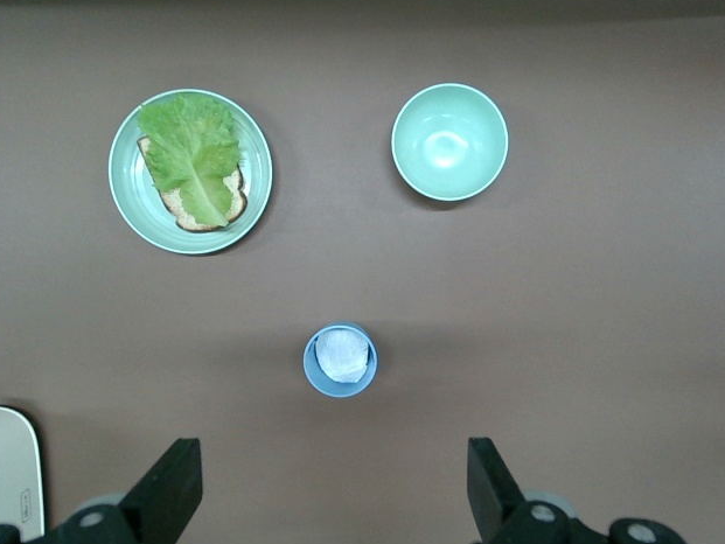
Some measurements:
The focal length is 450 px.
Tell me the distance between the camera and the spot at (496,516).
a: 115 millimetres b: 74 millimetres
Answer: a
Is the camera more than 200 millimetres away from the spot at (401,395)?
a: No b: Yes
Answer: b
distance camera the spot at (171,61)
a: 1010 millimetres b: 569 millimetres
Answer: b
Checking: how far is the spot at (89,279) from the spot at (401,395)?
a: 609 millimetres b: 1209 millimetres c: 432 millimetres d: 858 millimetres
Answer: c
